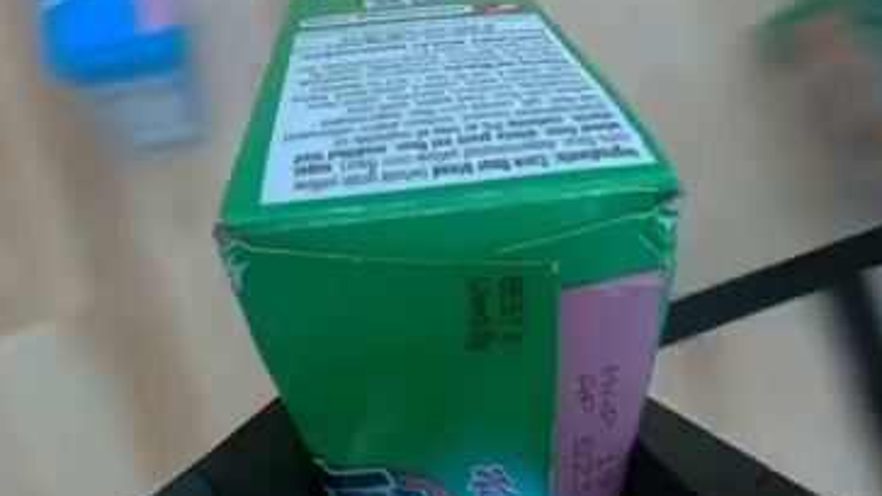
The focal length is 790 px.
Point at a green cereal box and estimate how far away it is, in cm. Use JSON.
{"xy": [445, 234], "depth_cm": 7.0}
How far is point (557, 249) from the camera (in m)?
0.07
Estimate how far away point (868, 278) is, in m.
0.41
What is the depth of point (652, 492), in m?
0.08
